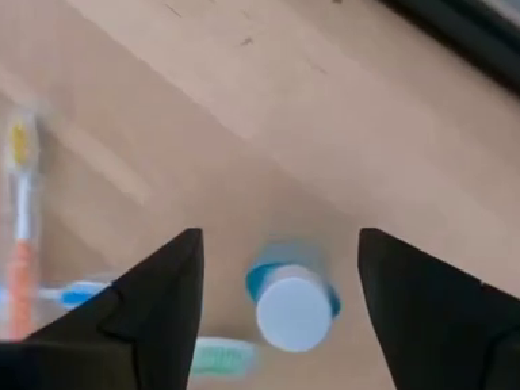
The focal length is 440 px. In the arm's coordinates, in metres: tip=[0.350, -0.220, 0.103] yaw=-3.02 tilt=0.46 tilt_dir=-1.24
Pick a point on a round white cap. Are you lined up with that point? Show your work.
Round white cap: pixel (294, 306)
Spot straight below the gripper: (289, 230)
Gap right in the picture ≈ 0.002 m
Gap up in the picture ≈ -0.019 m
Picture right, in the arm's axes = (cos(yaw), sin(yaw)) = (cos(-3.02), sin(-3.02)) = (-0.993, -0.121)
Picture up, in the arm's axes = (-sin(yaw), cos(yaw)) = (0.121, -0.993)
Move = gap right × picture right + gap up × picture up = 0.002 × (-0.993, -0.121) + (-0.019) × (0.121, -0.993) = (-0.004, 0.019) m
Goal = tip + move = (0.350, -0.220) + (-0.004, 0.019) = (0.346, -0.201) m
Distance to move = √((-0.004)² + 0.019²) = 0.019 m
Lined up (within 0.02 m)? 0.019 < 0.02, so yes
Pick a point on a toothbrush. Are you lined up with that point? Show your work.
Toothbrush: pixel (23, 144)
Spot straight below the gripper: (289, 230)
Gap right in the picture ≈ -0.141 m
Gap up in the picture ≈ 0.044 m
Picture right, in the arm's axes = (cos(yaw), sin(yaw)) = (cos(-3.02), sin(-3.02)) = (-0.993, -0.121)
Picture up, in the arm's axes = (-sin(yaw), cos(yaw)) = (0.121, -0.993)
Move = gap right × picture right + gap up × picture up = -0.141 × (-0.993, -0.121) + 0.044 × (0.121, -0.993) = (0.145, -0.027) m
Goal = tip + move = (0.350, -0.220) + (0.145, -0.027) = (0.495, -0.247) m
Distance to move = √(0.145² + (-0.027)²) = 0.147 m
Lined up (within 0.02 m)? 0.147 ≥ 0.02, so no
